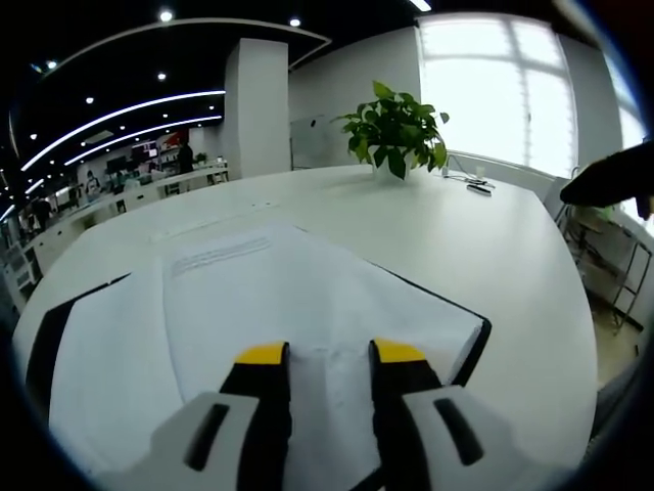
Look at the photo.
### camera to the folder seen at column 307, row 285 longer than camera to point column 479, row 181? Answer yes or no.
No

